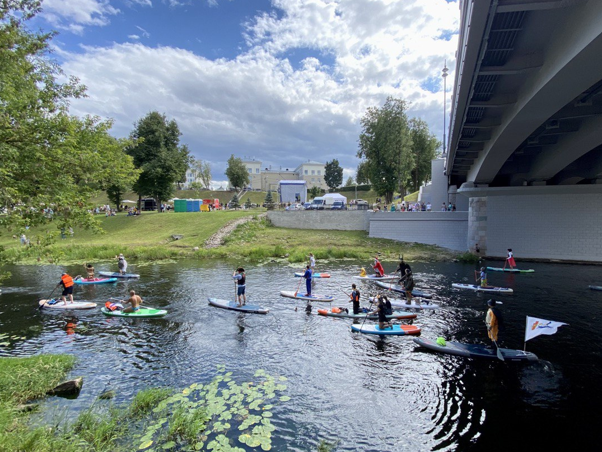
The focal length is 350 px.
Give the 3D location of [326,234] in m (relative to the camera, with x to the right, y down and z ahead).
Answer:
(3.28, 0.99, 42.62)

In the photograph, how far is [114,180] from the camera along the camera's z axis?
14.3 m

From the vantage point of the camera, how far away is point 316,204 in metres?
55.7

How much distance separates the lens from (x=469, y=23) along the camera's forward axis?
8978mm

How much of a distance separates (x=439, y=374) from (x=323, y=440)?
4931 mm

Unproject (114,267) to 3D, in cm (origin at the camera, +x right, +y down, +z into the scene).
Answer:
(-1564, 351, 3023)

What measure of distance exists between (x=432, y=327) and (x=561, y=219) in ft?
80.4

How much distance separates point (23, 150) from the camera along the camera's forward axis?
32.7 ft

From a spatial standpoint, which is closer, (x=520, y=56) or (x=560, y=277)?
(x=520, y=56)

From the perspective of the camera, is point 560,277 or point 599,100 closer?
point 599,100

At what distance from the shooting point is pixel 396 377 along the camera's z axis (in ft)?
35.3

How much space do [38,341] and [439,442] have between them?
14.8 metres

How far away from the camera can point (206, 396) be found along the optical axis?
31.8ft

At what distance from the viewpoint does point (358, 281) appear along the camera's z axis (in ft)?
81.1

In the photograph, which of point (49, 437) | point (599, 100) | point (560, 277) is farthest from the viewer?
point (560, 277)

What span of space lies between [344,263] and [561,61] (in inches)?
962

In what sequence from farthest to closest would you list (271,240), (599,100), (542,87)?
(271,240), (599,100), (542,87)

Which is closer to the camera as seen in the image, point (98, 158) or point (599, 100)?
point (98, 158)

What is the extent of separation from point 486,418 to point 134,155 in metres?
54.8

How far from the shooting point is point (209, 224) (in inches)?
1791

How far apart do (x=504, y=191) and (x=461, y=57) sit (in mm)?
24400

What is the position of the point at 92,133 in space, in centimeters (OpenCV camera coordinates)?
(-797, -357, 1377)

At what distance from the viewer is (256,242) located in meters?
39.7
